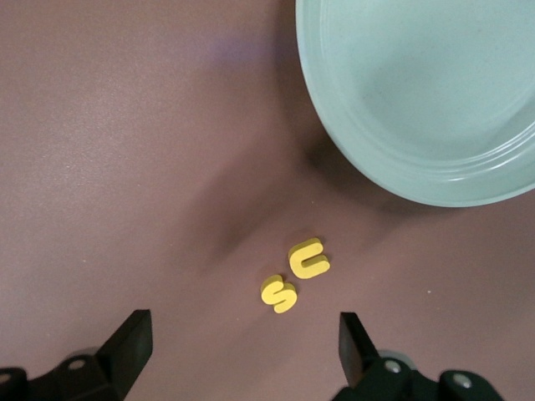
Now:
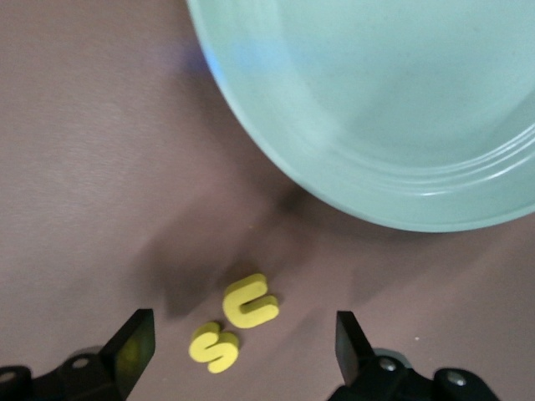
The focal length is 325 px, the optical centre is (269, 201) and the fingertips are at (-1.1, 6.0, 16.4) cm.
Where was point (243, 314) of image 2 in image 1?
[303, 267]
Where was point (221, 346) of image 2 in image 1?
[285, 292]
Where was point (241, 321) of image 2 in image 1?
[301, 272]
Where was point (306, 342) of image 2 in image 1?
[347, 291]
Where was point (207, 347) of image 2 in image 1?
[275, 292]
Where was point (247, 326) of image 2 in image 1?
[305, 277]
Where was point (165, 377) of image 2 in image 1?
[238, 317]
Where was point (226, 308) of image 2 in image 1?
[292, 263]
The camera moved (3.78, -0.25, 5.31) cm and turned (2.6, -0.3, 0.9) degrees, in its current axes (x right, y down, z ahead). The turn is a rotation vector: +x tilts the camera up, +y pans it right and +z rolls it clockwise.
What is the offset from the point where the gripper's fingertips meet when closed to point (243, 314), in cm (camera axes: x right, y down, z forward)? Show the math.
Same point in image 1: (303, 267)
Lens distortion: small
With the camera's turn undone = (303, 267) rotated by (-2.6, 0.3, -0.9) degrees = (306, 282)
Parallax in x = 306 - 243 = 63 px
Pixels from centre = 306 - 269 = 37 px
Depth = (focal length * move right - pixels from centre * move ahead) / parallax = (325 * 3.78 - 37 * 5.31) / 63 = (1228.5 - 196.47) / 63 = 1032.03 / 63 = 16.4 cm
Right of the camera = (x - centre x) * depth / focal length = (243 - 269) * 16.4 / 325 = -1.3 cm
Down from the camera = (y - centre y) * depth / focal length = (314 - 201) * 16.4 / 325 = 5.7 cm
Offset = (right, down, depth) - fingertips = (-1.3, 5.7, 16.4) - (-1.1, 6.0, 16.4) = (-0.2, -0.3, 0.0) cm
Would closing now pinch that exact spot? yes
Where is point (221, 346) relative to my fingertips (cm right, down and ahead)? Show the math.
Same point in image 1: (285, 292)
Lens distortion: small
With the camera's turn undone = (285, 292) rotated by (-2.6, 0.3, -0.9) degrees = (289, 308)
Parallax in x = 289 - 221 = 68 px
Pixels from centre = 289 - 269 = 20 px
Depth = (focal length * move right - pixels from centre * move ahead) / parallax = (325 * 3.78 - 20 * 5.31) / 68 = (1228.5 - 106.2) / 68 = 1122.3 / 68 = 16.5 cm
Right of the camera = (x - centre x) * depth / focal length = (221 - 269) * 16.5 / 325 = -2.4 cm
Down from the camera = (y - centre y) * depth / focal length = (346 - 201) * 16.5 / 325 = 7.4 cm
Offset = (right, down, depth) - fingertips = (-2.4, 7.4, 16.5) - (-1.1, 6.0, 16.4) = (-1.3, 1.4, 0.1) cm
Would closing now pinch that exact spot? maybe
